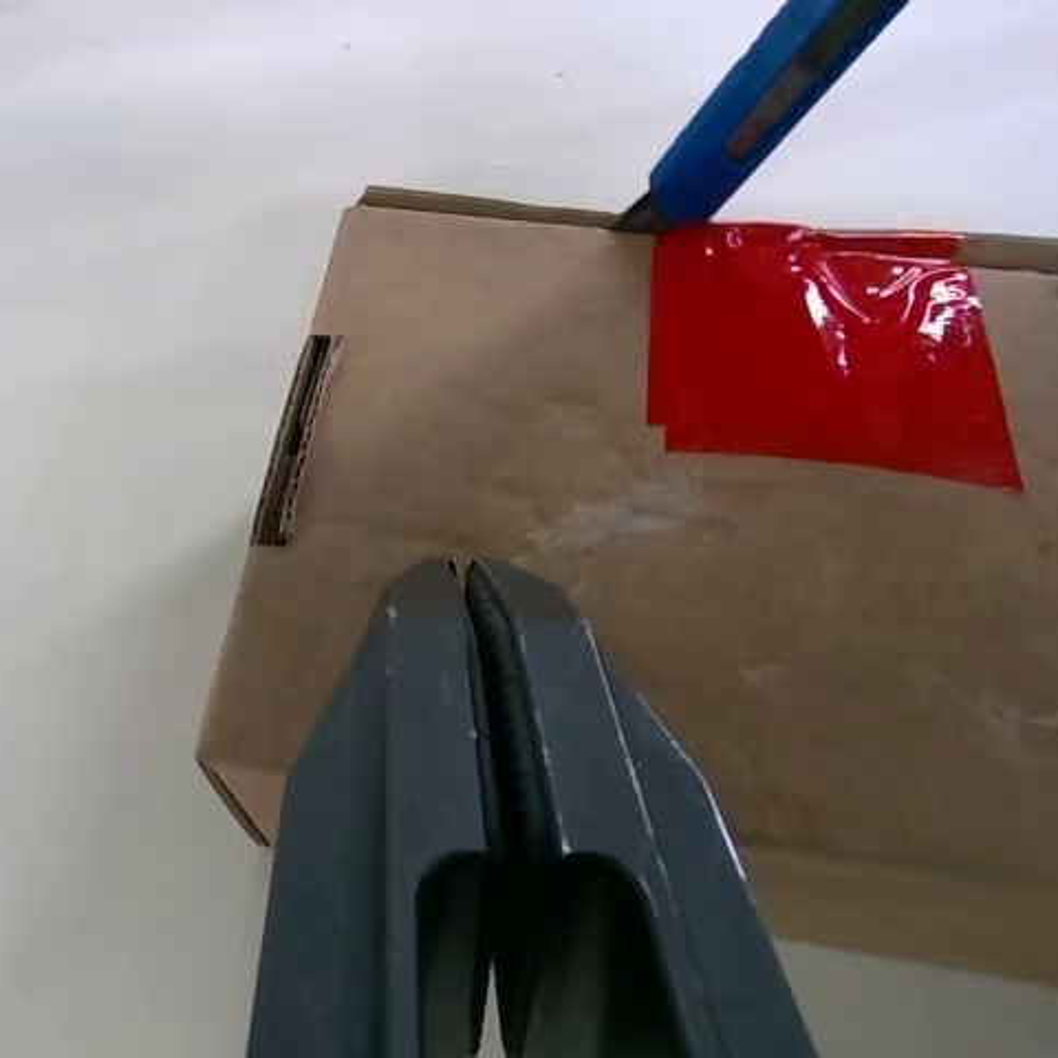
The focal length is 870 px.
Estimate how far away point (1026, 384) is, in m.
0.113
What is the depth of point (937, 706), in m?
0.092
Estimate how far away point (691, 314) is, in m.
0.123
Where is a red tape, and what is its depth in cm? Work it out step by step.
Location: (803, 342)
Opposite edges: (651, 343), (992, 363)
Size in the image = sqrt((992 - 651)**2 + (363 - 343)**2) = 342 px
True size ~ 4.5 cm
Depth = focal length * true size / size in the image = 870 * 4.5 / 342 = 11.4 cm
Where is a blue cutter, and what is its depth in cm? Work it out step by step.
Location: (812, 42)
Opposite edges: (723, 81), (783, 136)
Size in the image = sqrt((783 - 723)**2 + (136 - 81)**2) = 81 px
True size ~ 1.1 cm
Depth = focal length * true size / size in the image = 870 * 1.1 / 81 = 11.8 cm
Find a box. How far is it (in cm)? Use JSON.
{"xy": [871, 651], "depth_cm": 9.5}
